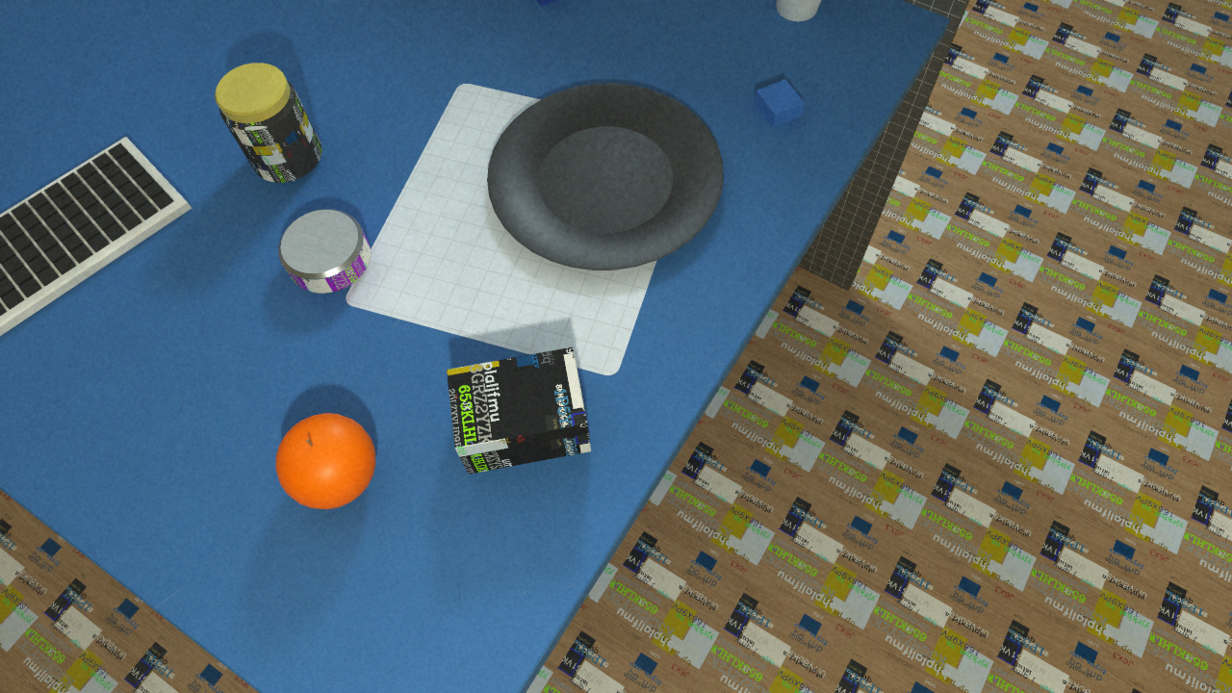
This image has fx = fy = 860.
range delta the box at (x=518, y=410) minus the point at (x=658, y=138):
-8.4 in
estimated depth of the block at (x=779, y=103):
37.1 in
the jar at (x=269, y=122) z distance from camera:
33.7 in
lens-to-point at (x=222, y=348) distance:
33.1 in
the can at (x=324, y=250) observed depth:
33.4 in
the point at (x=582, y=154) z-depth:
36.9 in
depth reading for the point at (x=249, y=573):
29.0 in
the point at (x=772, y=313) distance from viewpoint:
61.0 in
